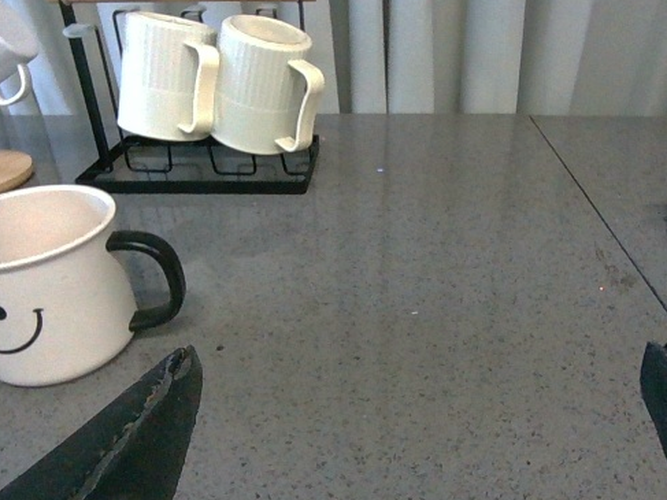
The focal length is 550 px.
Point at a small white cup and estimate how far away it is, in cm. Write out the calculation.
Position in the image: (170, 54)
Edge pixels: (163, 138), (174, 17)
Size in pixels = √((174 − 163)² + (138 − 17)²) = 121 px
Physical size ≈ 10.1 cm
Distance = focal length × physical size ÷ size in pixels = 550 × 10.1 ÷ 121 = 45.9 cm
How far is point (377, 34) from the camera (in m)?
0.69
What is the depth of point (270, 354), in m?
0.33
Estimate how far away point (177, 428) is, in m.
0.09
